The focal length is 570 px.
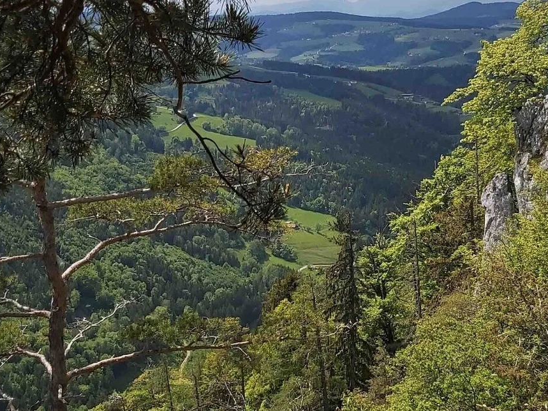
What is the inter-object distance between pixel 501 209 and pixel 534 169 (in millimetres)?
4142

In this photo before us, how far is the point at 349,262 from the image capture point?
2513cm

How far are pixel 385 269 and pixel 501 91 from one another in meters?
10.6

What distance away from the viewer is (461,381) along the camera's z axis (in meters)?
13.1

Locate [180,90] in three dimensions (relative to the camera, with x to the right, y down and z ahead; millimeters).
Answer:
(-705, -900, 4689)

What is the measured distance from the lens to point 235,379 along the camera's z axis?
30.1 metres

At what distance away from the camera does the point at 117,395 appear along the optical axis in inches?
480

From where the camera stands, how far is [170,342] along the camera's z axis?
32.5 ft

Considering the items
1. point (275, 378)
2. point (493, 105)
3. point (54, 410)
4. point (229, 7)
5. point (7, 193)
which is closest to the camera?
point (229, 7)

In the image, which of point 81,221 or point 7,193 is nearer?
point 7,193

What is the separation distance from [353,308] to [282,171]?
57.5ft

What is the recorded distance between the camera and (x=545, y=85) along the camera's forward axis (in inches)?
876

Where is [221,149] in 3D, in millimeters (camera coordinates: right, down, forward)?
(-392, -438, 4649)

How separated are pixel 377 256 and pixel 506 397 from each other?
17782 mm

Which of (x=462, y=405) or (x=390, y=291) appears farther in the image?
(x=390, y=291)

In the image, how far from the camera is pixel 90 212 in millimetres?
9959

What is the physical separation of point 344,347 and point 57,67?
22836 millimetres

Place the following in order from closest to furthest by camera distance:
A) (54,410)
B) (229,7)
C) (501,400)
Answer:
1. (229,7)
2. (54,410)
3. (501,400)

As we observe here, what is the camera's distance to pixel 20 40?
413cm

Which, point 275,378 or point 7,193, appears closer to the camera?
point 7,193

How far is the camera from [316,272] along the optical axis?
124ft

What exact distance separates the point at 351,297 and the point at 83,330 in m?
16.2

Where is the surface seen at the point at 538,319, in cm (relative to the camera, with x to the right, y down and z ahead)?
(537, 233, 1099)
